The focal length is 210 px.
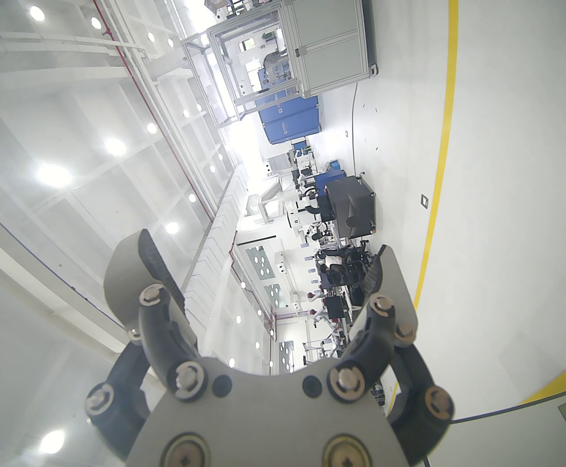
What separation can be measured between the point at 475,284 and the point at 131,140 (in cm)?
563.0

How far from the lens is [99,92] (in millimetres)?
3750

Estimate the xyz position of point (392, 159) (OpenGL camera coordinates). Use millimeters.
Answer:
(1267, 798, -2156)

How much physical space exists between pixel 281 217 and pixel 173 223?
3643mm

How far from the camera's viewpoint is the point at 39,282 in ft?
6.667

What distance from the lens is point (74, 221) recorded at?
307.9 centimetres

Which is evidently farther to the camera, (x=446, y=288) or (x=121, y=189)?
(x=121, y=189)

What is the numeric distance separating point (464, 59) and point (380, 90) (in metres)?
1.165

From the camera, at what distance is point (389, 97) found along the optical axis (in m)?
1.862

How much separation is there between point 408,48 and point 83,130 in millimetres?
4570

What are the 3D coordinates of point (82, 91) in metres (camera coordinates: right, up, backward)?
(-3.237, 2.493, -3.347)

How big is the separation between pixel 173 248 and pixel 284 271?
408.3 centimetres

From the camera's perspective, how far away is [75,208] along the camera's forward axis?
9.862 feet

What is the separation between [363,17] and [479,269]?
87.67 inches

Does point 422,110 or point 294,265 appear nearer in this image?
point 422,110

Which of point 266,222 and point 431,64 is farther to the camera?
point 266,222

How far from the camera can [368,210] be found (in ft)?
10.116

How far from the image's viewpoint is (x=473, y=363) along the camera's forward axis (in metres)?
1.408

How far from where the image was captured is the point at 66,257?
284.0 cm

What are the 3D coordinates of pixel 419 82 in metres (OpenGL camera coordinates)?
(1.040, 1.073, -1.391)

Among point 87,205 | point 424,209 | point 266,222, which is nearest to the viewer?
point 424,209

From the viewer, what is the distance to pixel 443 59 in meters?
1.103

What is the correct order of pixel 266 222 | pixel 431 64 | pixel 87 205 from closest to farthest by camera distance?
pixel 431 64
pixel 87 205
pixel 266 222
